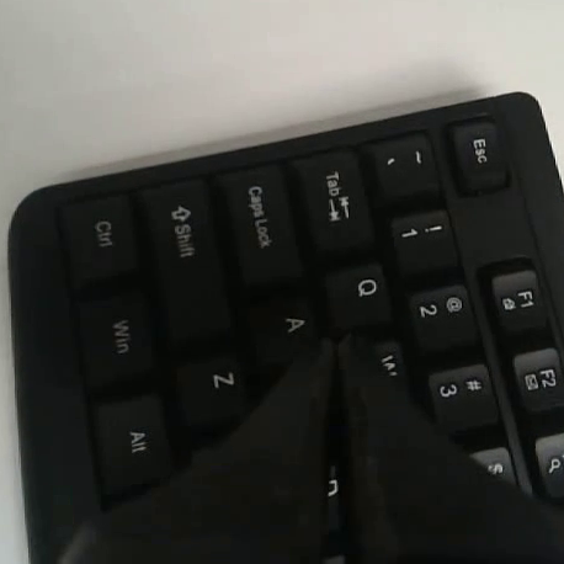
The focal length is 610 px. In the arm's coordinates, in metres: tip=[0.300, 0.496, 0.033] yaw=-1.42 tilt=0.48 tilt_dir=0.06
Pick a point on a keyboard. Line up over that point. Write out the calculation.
Keyboard: at (171, 283)
Where the gripper would land: (322, 390)
Error right in the picture ≈ -0.038 m
Error up in the picture ≈ 0.026 m
Picture right, in the arm's axes = (cos(yaw), sin(yaw)) = (cos(-1.42), sin(-1.42)) = (0.150, -0.989)
Picture up, in the arm's axes = (-sin(yaw), cos(yaw)) = (0.989, 0.150)
Move = error right × picture right + error up × picture up = -0.038 × (0.150, -0.989) + 0.026 × (0.989, 0.150) = (0.020, 0.041) m
Goal = tip + move = (0.300, 0.496) + (0.020, 0.041) = (0.320, 0.537) m
Length of the move = √(0.020² + 0.041²) = 0.046 m
Lined up before moving (within 0.02 m)? 0.046 ≥ 0.02, so no
